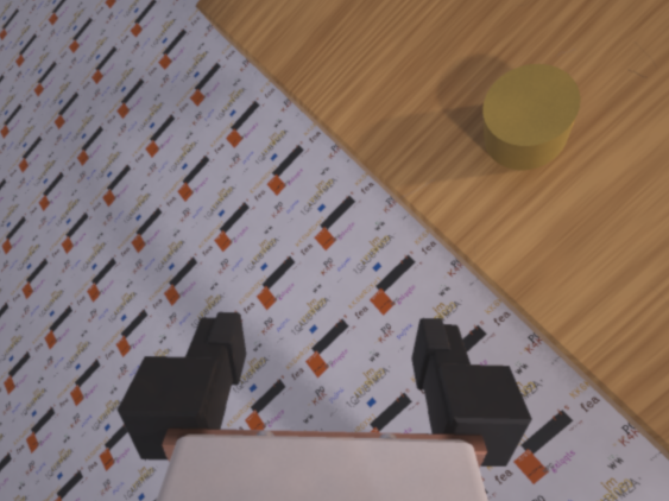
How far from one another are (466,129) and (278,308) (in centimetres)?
80.9

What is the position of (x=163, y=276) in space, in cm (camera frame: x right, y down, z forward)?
(-46.2, 7.0, 109.3)

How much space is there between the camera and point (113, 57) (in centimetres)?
134.9

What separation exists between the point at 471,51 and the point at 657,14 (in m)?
0.075

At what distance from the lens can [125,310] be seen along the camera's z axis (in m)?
1.117

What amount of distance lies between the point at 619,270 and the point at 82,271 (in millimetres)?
1360

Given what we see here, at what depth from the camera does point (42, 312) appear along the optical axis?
4.047 ft

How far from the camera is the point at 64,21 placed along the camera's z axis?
4.879 feet

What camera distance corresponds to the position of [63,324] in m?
1.191

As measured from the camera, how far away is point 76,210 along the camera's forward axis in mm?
1268

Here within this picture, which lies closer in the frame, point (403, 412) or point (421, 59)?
point (421, 59)

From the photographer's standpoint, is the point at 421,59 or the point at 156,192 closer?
the point at 421,59

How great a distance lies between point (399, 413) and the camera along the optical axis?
0.803 m

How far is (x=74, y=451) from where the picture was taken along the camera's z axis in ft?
3.557

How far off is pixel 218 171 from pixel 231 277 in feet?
0.977

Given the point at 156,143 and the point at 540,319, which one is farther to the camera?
the point at 156,143

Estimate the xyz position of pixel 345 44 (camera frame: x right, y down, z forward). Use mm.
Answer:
(6, -113, 221)
